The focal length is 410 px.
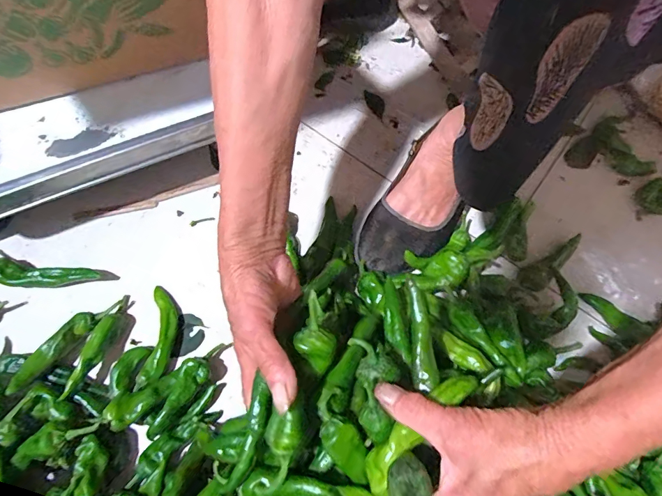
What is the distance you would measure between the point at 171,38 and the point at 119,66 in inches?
2.54

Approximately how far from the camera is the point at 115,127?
418mm

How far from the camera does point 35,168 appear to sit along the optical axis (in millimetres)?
403

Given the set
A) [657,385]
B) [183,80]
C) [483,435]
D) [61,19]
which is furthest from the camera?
[183,80]

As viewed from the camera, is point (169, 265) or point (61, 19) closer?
point (61, 19)

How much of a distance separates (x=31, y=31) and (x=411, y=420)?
18.21 inches

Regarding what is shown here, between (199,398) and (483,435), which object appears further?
(199,398)

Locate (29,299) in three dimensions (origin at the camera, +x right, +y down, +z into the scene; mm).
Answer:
(-332, 56, 432)

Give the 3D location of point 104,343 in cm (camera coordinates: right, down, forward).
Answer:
(-22.9, 9.6, 40.1)

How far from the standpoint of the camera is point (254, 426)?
0.293 metres

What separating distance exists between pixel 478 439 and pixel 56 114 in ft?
1.615

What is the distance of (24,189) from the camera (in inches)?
15.32

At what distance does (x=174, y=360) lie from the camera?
0.416 meters

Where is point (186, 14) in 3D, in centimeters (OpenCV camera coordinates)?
(-14.7, -23.8, 40.7)

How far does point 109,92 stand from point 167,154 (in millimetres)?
91

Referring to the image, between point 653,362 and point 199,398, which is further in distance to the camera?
point 199,398

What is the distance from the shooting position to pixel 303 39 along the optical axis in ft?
0.951

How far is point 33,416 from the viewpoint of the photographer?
36.9 centimetres

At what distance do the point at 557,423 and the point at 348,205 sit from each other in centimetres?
31.7

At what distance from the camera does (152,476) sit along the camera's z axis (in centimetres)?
35.8

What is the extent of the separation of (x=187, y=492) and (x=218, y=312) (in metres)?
0.172

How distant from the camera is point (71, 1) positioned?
0.354 m

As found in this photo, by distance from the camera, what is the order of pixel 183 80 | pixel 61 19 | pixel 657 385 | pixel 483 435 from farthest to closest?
1. pixel 183 80
2. pixel 61 19
3. pixel 483 435
4. pixel 657 385
